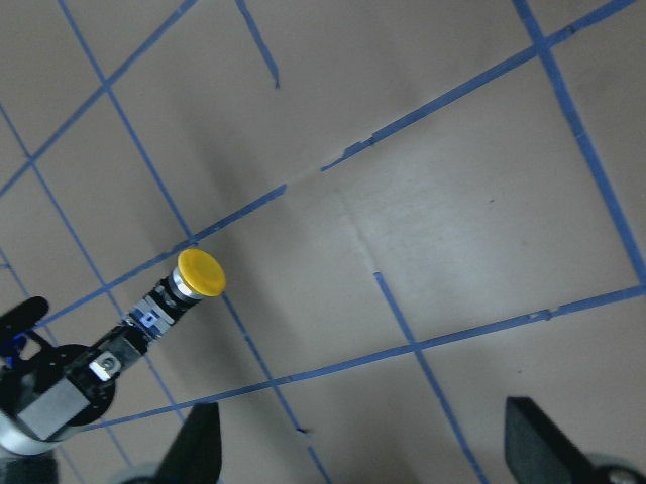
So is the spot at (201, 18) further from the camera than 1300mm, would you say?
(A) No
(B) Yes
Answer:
(A) No
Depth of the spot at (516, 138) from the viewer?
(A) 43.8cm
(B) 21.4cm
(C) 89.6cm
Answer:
(A) 43.8cm
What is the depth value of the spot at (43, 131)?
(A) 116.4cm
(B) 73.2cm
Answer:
(B) 73.2cm
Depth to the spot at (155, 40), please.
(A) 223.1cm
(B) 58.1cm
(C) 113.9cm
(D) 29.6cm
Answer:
(B) 58.1cm
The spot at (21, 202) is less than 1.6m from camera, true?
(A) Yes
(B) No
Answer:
(A) Yes
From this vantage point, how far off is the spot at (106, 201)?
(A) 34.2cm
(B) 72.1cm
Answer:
(B) 72.1cm
